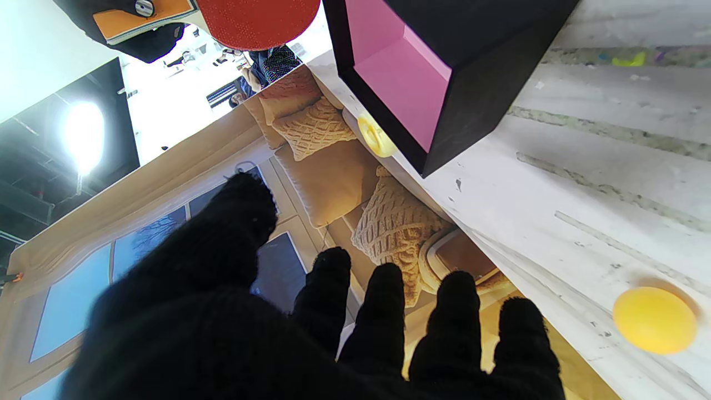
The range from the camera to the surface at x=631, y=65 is 135 millimeters.
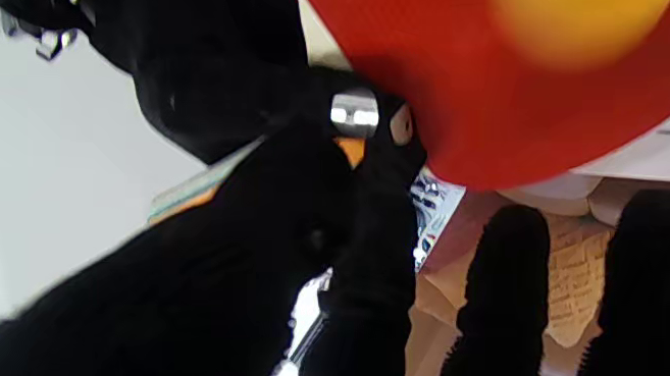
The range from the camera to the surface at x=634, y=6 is 169 millimeters.
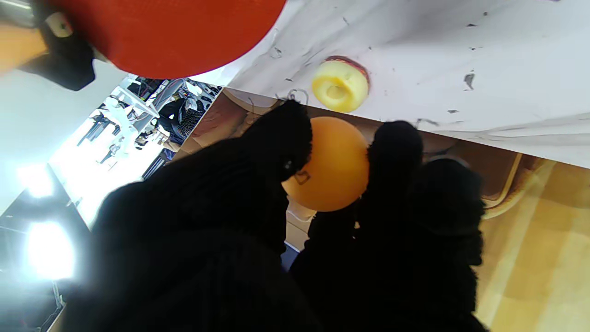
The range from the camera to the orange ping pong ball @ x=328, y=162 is 109 millimeters.
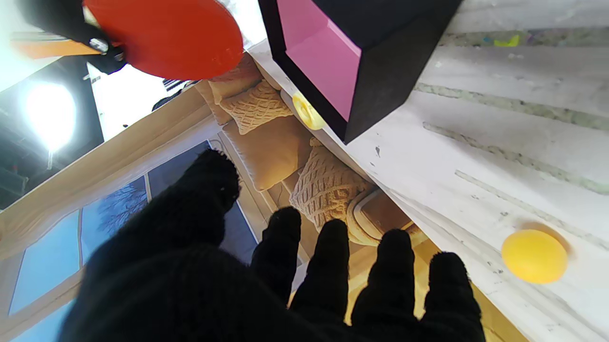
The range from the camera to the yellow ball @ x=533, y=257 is 193 millimeters.
